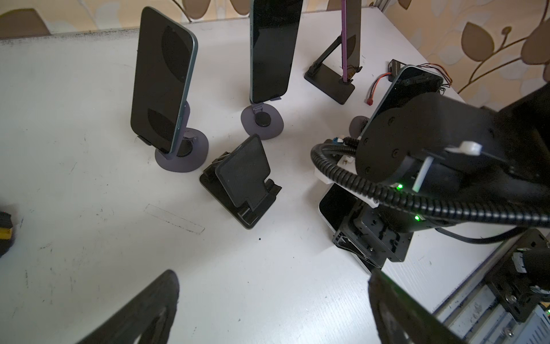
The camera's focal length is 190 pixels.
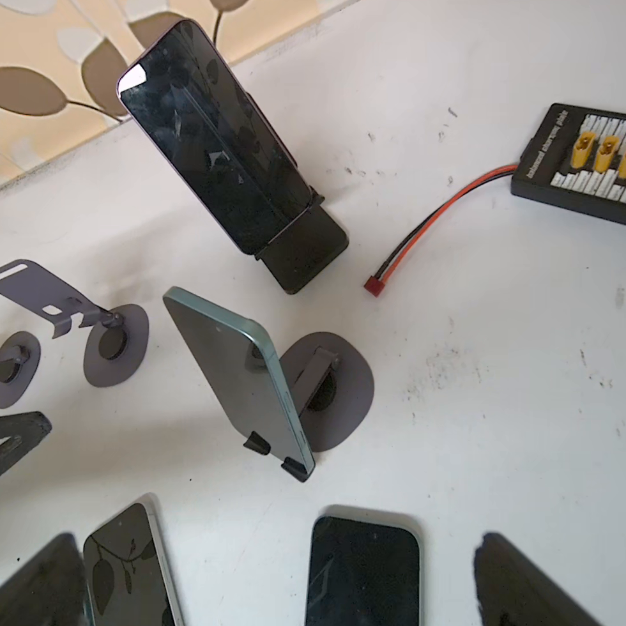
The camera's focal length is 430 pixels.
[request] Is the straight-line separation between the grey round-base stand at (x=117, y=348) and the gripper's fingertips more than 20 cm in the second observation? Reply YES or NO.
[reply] YES
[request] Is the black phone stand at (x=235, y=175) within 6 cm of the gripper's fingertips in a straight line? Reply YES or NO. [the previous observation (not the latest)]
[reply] NO
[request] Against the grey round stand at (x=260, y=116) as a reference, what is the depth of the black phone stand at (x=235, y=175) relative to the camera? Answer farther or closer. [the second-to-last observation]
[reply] closer
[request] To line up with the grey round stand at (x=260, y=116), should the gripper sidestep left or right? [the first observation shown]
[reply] left
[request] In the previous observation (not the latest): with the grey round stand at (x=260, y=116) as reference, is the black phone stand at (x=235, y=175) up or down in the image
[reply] down
